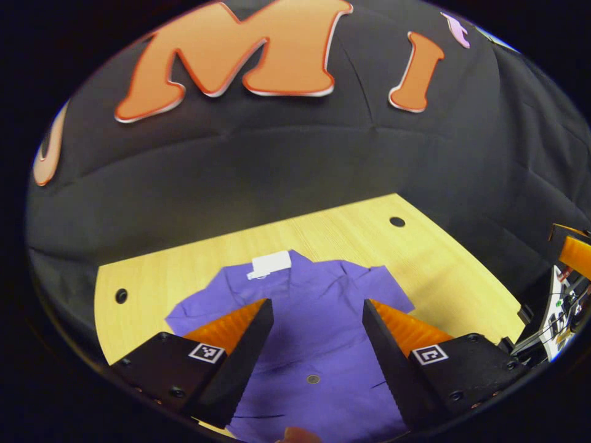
Prompt: How far apart, point to point, are the purple short-sleeved shirt @ <319, 344> and the spot at pixel <170, 170> (centimeters)? Answer in JSON.
Response: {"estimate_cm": 47.1}

Prompt: Which one is closer up, the purple short-sleeved shirt @ <319, 344> or the wooden table @ <356, 234>? Answer in JSON.
Response: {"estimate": "purple short-sleeved shirt"}

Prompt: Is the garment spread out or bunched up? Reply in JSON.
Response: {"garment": "spread out"}

Prompt: How far is the spot at pixel <283, 162> from where the picture was taken (centimeters)? Answer in JSON.
Response: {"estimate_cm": 41.7}

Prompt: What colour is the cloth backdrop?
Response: Black or dark grey

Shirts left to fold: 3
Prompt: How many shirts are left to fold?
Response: There are 3 shirts left to fold.

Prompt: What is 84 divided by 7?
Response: 84 divided by 7 is 12.

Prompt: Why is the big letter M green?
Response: The big letter M is actually orange, not green.

